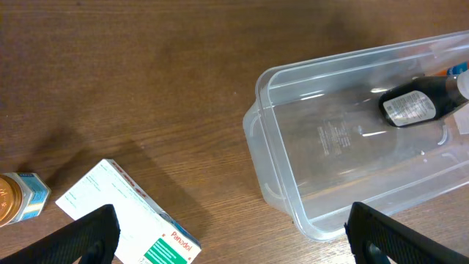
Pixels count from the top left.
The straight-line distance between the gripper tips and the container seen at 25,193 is 0.185 m.
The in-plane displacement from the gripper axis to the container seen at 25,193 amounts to 0.163 m to the left and 0.051 m down.
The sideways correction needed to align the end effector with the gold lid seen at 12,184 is 0.167 m to the left.
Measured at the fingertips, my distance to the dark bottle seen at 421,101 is 0.264 m.
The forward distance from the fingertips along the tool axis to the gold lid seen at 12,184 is 0.070 m.
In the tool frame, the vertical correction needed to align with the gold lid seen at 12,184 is 0.041 m down.
